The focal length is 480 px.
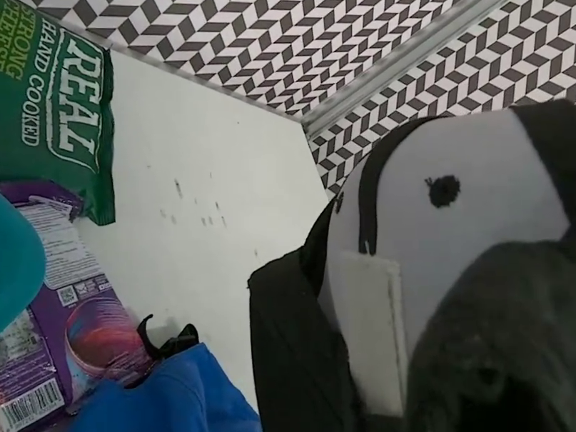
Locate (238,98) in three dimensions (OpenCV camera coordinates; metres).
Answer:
(-0.070, -0.175, 0.774)

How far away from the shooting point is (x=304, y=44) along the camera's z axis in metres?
0.70

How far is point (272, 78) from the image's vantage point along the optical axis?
75.5 centimetres

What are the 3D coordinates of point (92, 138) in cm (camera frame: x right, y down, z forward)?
(-17.9, -7.0, 49.1)

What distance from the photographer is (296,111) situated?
2.861ft

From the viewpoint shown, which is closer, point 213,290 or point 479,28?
point 213,290

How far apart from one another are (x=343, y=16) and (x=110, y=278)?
1.485 feet

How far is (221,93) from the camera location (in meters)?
0.75

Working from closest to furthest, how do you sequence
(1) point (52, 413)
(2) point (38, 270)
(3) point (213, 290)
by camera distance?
(2) point (38, 270)
(1) point (52, 413)
(3) point (213, 290)

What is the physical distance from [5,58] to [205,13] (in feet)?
0.73

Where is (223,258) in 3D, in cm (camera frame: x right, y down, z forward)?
(-6.9, 4.6, 59.2)

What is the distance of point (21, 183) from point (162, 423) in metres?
0.20

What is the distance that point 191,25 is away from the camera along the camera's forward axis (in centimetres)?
60.3

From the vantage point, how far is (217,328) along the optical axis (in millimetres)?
532

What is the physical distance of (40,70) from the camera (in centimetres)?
47.8

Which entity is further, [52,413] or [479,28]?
[479,28]

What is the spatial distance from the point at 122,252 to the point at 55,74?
170 mm

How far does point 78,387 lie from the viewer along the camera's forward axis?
0.38 meters

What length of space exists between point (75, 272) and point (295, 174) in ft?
1.49

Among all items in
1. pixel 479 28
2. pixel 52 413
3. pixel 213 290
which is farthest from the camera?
pixel 479 28

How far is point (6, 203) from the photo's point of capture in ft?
0.99

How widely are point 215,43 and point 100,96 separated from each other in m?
0.19
